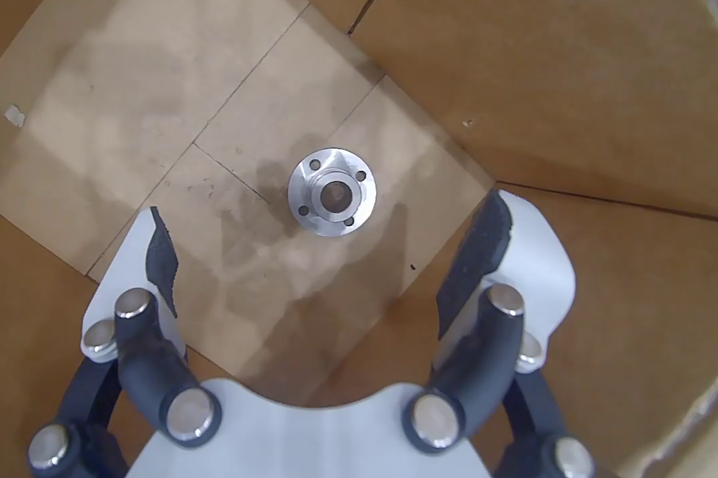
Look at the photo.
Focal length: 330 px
How wide does the hand have to open to take the round metal flange at (333, 187)?
1: 10 centimeters
2: 6 centimeters
3: 18 centimeters
4: 33 centimeters
=> 2
